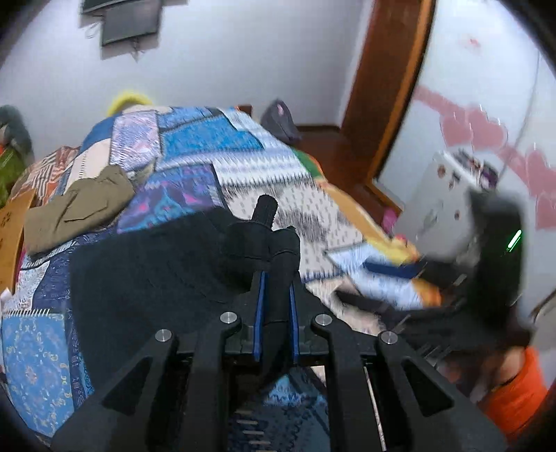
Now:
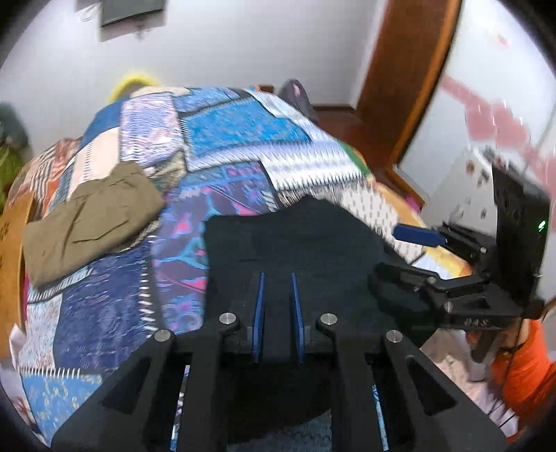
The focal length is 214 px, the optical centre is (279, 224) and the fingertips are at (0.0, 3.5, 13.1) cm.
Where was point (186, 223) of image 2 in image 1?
[145, 205]
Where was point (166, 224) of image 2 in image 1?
[131, 206]
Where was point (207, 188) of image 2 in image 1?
[165, 182]
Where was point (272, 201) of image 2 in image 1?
[216, 193]
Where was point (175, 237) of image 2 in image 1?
[135, 215]
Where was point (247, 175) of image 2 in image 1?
[198, 173]
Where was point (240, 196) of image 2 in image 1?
[189, 189]
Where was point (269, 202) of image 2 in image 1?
[213, 194]
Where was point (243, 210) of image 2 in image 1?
[190, 199]
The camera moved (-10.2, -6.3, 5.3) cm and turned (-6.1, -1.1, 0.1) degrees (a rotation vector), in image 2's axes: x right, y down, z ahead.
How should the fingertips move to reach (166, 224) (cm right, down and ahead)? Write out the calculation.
In image 1: (131, 206)
Lens distortion: too large to triangulate
Depth by eye ≈ 25.6 cm
Right of the camera ≈ -15.0 cm
Down from the camera ≈ 0.0 cm
From the fingertips = (right, down, depth) - fingertips = (-15.0, 0.0, 25.6) - (0.0, 3.5, 13.1) = (-15.0, -3.5, 12.5) cm
Is that point where the fingertips would close? no
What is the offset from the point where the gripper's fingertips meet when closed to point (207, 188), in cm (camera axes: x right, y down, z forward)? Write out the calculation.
In image 1: (165, 182)
Lens distortion: too large to triangulate
Depth by eye ≈ 30.0 cm
Right of the camera ≈ -10.5 cm
Down from the camera ≈ -5.3 cm
From the fingertips = (right, down, depth) - fingertips = (-10.5, -5.3, 30.0) - (0.0, 3.5, 13.1) = (-10.5, -8.8, 16.9) cm
Is that point where the fingertips would close? no
